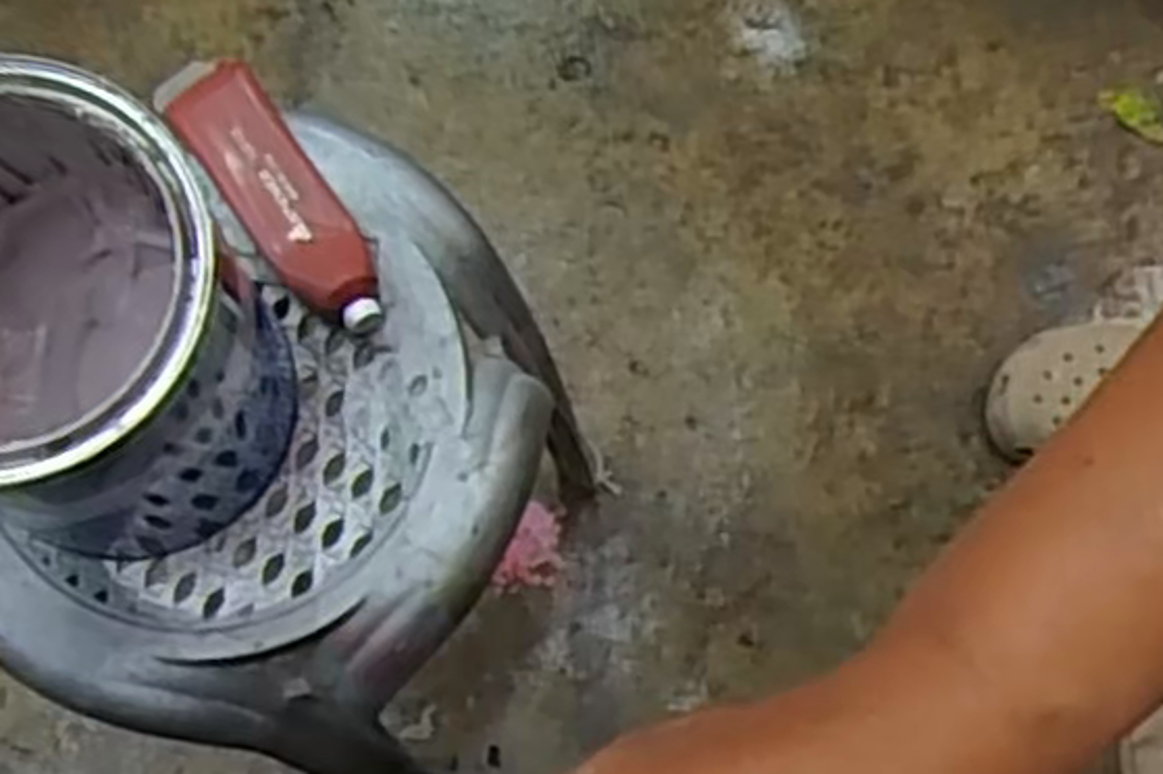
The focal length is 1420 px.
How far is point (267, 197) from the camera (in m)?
0.72
